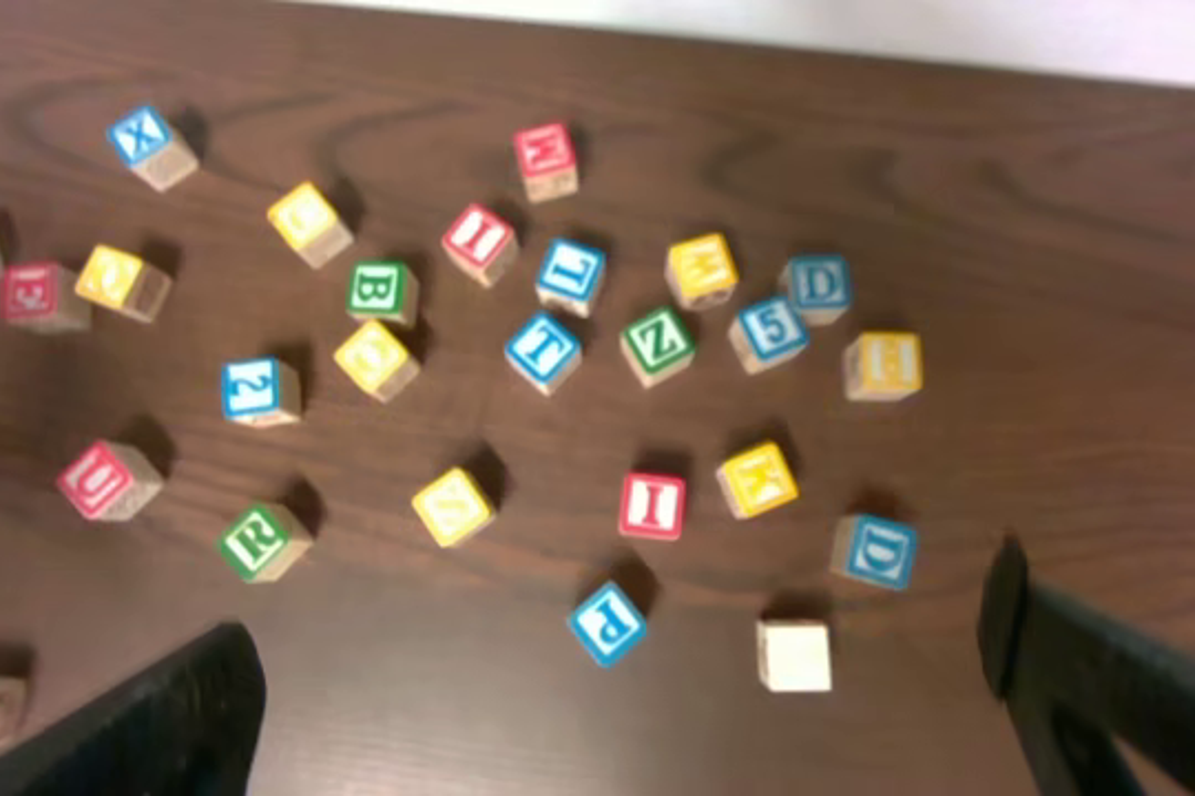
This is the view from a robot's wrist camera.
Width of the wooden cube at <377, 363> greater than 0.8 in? yep
